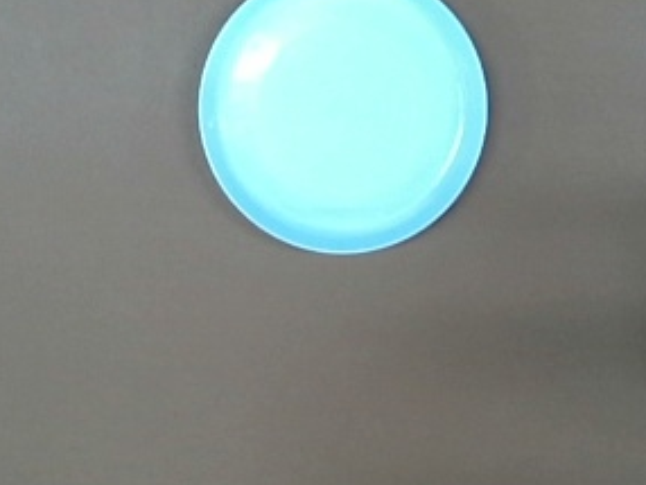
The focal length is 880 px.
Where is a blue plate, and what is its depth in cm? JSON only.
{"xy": [344, 86], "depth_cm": 57.3}
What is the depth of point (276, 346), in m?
0.602
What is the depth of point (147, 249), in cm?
59.4
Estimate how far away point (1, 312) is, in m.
0.601
